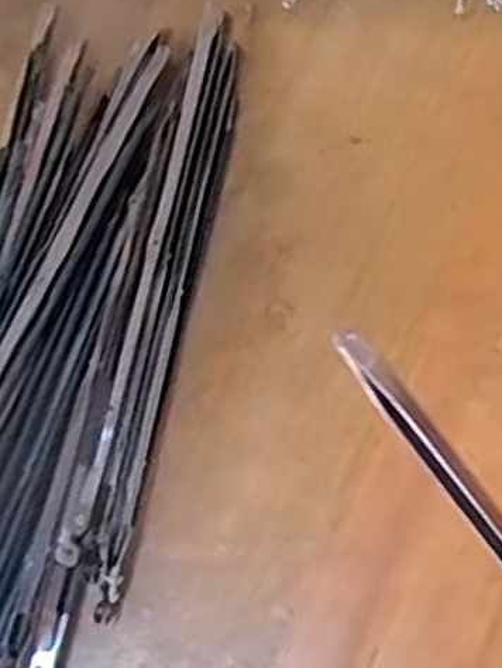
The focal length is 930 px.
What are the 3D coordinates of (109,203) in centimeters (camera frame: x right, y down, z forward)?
(-4.3, -4.0, 29.8)

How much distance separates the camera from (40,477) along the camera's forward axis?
0.267m

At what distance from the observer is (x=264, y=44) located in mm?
325

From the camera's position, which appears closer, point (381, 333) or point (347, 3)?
point (381, 333)

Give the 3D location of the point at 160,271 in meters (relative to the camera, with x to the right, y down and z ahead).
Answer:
(-0.027, -0.019, 0.292)

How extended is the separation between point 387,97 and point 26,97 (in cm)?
11.9

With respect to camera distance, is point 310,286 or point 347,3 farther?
point 347,3

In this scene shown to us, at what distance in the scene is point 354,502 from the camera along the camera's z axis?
266 mm

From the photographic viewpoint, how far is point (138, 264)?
291 mm

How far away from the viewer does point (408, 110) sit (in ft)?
1.003

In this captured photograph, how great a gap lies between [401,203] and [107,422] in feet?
0.373

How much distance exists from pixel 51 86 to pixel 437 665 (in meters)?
0.223

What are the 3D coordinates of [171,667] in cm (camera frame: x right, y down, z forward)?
(-2.2, 9.2, 25.6)

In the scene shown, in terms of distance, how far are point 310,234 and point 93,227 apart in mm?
66

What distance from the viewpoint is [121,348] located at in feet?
0.931

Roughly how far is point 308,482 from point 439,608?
0.171 feet

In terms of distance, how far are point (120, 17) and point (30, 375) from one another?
0.136 meters

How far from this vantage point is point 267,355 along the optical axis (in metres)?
0.283

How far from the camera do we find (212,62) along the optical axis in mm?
318

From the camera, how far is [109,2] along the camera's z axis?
13.35 inches
